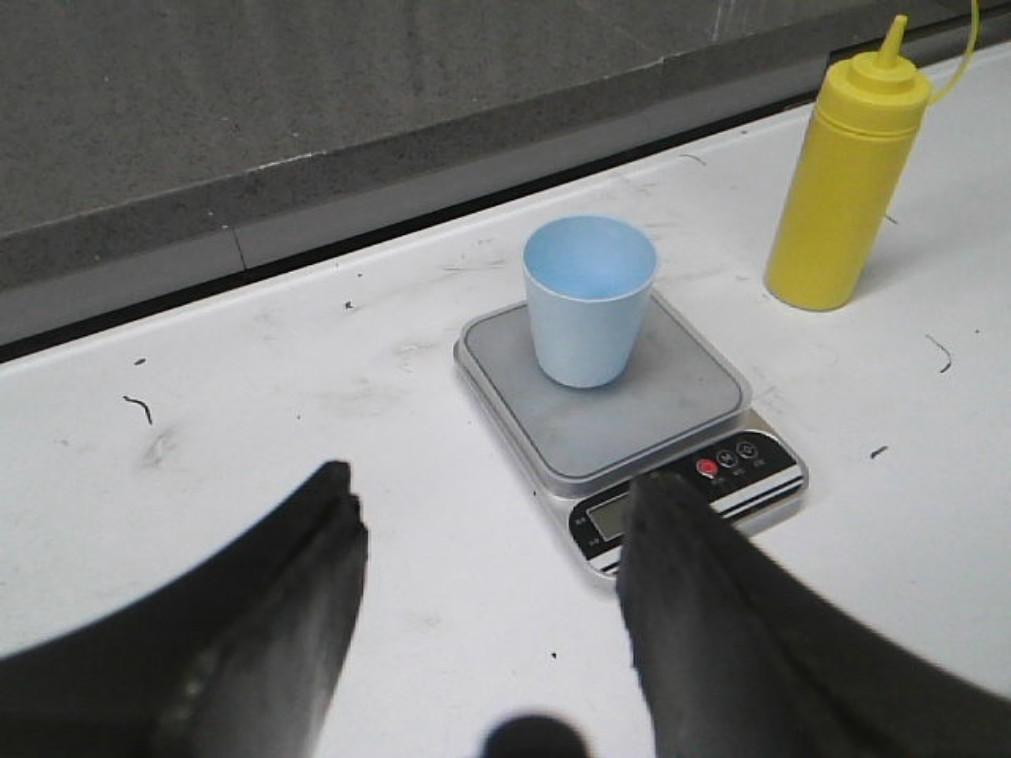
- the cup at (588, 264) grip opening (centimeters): 6.5
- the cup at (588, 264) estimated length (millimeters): 98
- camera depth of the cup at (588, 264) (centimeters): 46.1
